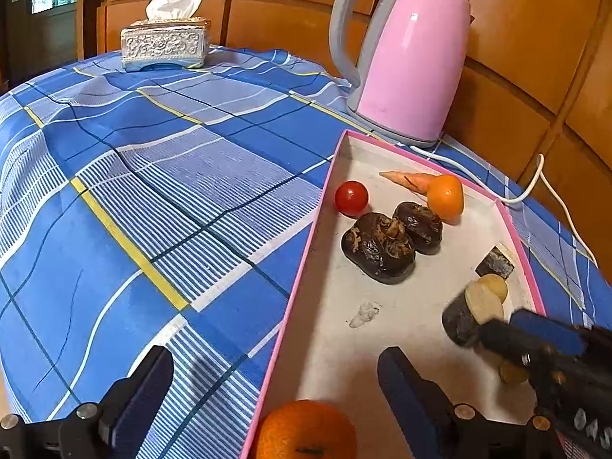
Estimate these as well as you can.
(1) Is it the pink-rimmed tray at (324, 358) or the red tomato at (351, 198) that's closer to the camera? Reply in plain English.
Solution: It's the pink-rimmed tray.
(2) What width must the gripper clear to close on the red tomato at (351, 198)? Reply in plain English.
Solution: The red tomato at (351, 198): about 2.5 cm.
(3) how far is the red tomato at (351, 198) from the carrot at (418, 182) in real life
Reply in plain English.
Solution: Roughly 10.2 cm.
